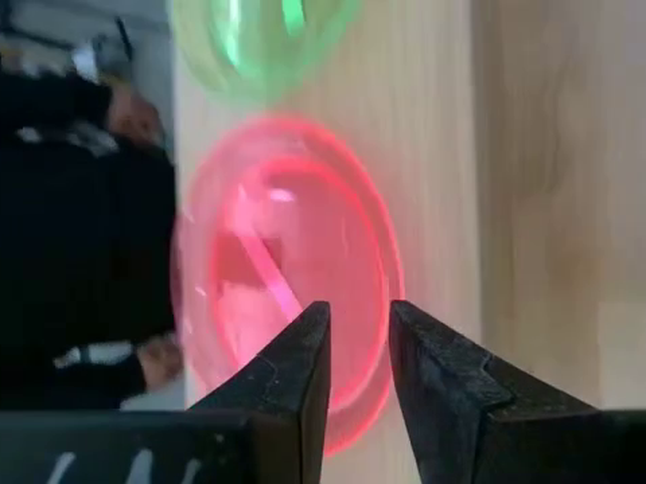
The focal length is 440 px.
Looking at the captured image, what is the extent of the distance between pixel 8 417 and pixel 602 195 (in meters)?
0.28

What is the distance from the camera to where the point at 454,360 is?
0.236ft

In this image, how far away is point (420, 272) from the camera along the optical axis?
157 millimetres

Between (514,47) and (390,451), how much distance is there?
0.802ft

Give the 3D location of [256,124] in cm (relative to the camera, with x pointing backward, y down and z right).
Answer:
(-20.8, -5.6, -3.1)

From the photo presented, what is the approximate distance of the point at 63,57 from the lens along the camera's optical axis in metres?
2.78

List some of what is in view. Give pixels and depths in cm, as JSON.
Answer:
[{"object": "green plate", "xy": [257, 39], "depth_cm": 20.5}, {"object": "pink plate", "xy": [284, 256], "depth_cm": 20.1}]

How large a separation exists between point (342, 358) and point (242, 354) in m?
0.07

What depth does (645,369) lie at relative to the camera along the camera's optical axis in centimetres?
22.7

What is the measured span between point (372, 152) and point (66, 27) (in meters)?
3.79

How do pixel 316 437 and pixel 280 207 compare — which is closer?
pixel 316 437

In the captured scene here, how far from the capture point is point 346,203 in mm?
176

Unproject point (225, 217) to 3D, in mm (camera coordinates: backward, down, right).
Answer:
(-227, -13, -50)

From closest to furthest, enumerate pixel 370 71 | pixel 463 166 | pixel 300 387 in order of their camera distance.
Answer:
pixel 300 387
pixel 463 166
pixel 370 71

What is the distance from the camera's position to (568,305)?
0.827 feet

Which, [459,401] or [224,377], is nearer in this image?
[459,401]

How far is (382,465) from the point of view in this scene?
0.559ft

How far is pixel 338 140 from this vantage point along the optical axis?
0.18 m
